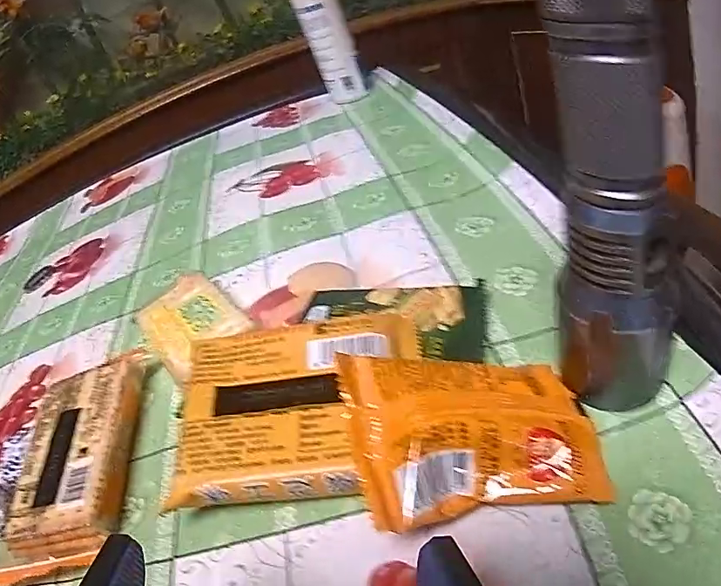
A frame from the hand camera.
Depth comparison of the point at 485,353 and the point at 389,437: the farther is the point at 485,353.
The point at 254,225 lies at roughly 376 millimeters from the camera.
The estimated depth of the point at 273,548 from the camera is 168 millimeters.
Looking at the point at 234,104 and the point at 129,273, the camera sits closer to the point at 129,273.
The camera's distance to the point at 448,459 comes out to 159 millimeters.
